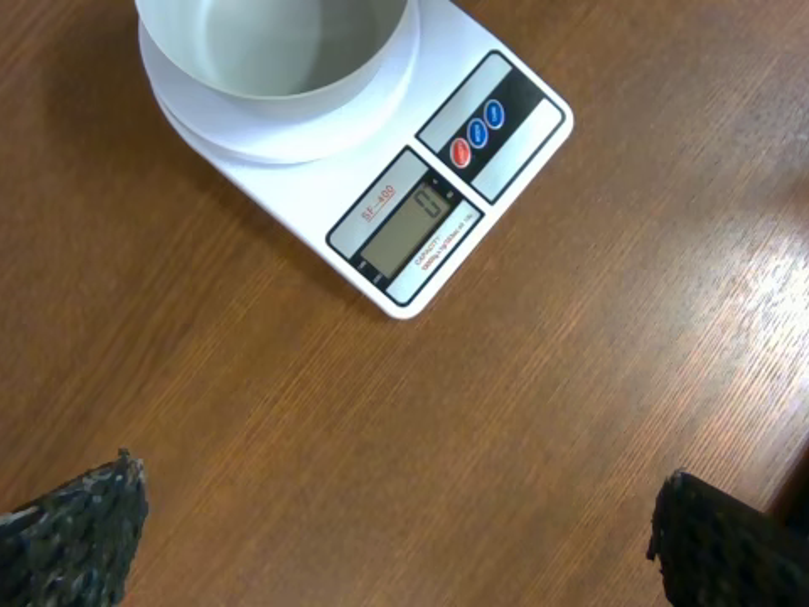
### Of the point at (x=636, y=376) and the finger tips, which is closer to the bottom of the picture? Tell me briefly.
The finger tips are nearer the bottom of the picture than the point at (x=636, y=376).

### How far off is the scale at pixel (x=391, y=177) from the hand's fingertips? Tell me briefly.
21.7 cm from the fingertips.

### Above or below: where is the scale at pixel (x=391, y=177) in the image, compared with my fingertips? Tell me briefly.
The scale at pixel (x=391, y=177) appears above the fingertips in the image.

